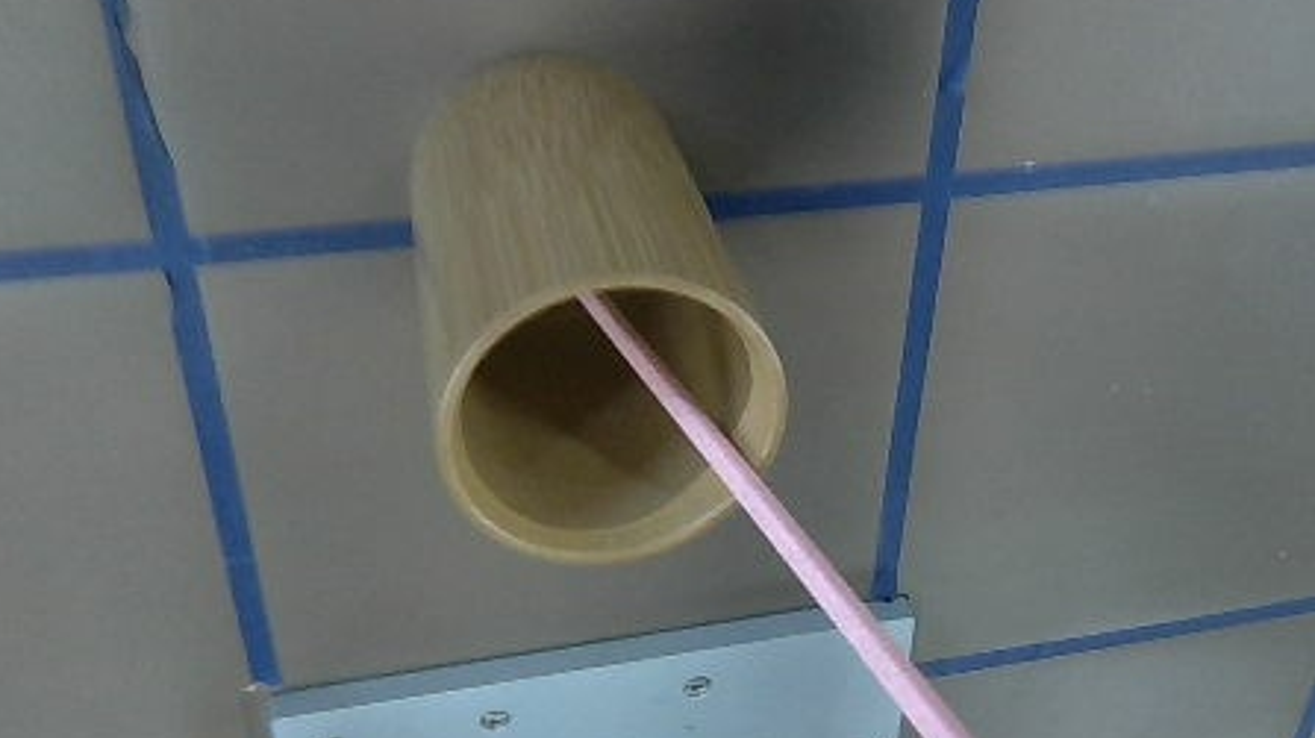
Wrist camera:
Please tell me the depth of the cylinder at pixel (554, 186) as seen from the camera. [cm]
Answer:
33 cm
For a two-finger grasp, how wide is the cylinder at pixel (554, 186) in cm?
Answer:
7 cm
